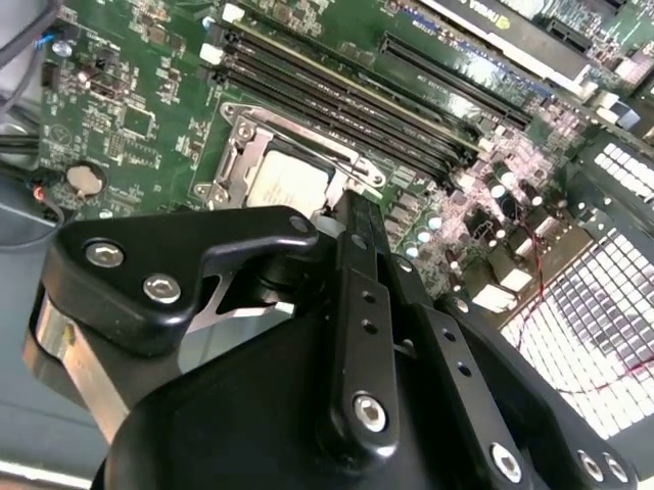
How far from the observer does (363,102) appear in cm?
21.4

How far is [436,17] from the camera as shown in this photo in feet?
0.436

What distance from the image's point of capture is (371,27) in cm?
19.6

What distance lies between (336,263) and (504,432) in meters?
0.054

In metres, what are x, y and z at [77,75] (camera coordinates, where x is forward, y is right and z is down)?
(0.214, -0.132, -0.090)

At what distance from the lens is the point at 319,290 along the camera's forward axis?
10.7 cm

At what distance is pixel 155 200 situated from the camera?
0.258 m

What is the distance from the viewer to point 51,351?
78 millimetres

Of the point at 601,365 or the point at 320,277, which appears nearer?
the point at 320,277

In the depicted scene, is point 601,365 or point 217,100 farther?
point 217,100

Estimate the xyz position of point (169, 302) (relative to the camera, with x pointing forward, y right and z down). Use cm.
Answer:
(7.1, -2.7, 1.0)

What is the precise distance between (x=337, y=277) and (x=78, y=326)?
5.4cm

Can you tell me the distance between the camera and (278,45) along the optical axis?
0.172m

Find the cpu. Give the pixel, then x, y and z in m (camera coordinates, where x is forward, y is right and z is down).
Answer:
[288, 184], at (0.239, -0.022, -0.035)

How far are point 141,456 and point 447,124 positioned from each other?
0.210m

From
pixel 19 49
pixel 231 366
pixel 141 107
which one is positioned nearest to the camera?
pixel 231 366

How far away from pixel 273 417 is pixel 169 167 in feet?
0.701

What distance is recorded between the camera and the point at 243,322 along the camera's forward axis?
0.271 m
